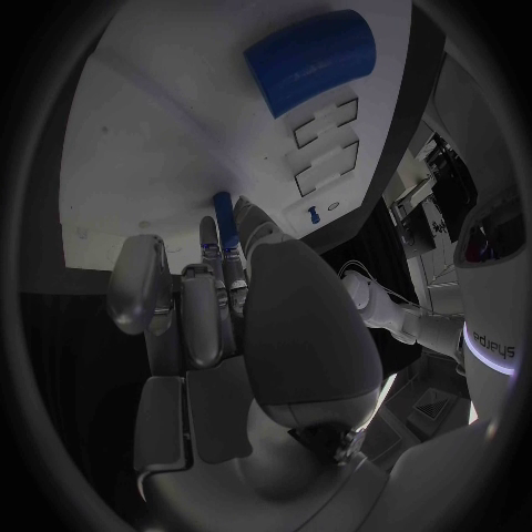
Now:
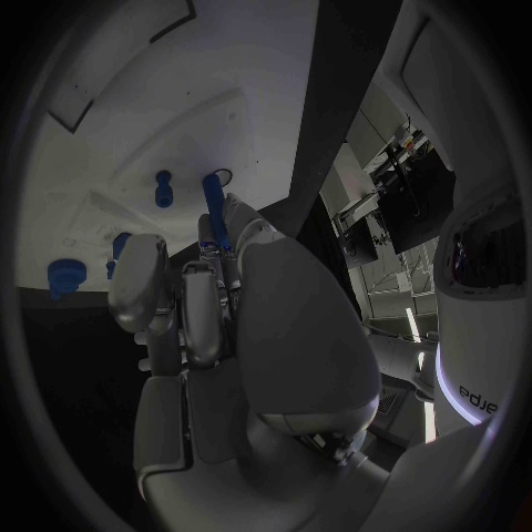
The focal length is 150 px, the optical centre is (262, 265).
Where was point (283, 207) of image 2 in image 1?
[356, 211]
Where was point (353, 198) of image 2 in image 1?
[408, 185]
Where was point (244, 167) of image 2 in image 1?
[344, 198]
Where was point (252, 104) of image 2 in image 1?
[354, 173]
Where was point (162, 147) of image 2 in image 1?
[318, 195]
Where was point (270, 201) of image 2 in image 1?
[350, 209]
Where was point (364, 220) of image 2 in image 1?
[420, 206]
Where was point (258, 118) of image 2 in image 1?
[355, 177]
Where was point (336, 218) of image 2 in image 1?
[393, 206]
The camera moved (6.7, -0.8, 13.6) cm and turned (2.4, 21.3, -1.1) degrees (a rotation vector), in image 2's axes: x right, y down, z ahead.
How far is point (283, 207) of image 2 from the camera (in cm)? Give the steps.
Same point in image 1: (356, 211)
Lens distortion: too large to triangulate
Estimated depth ≈ 26.4 cm
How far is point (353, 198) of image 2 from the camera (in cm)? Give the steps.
Same point in image 1: (408, 185)
Lens distortion: too large to triangulate
Estimated depth ≈ 117.5 cm
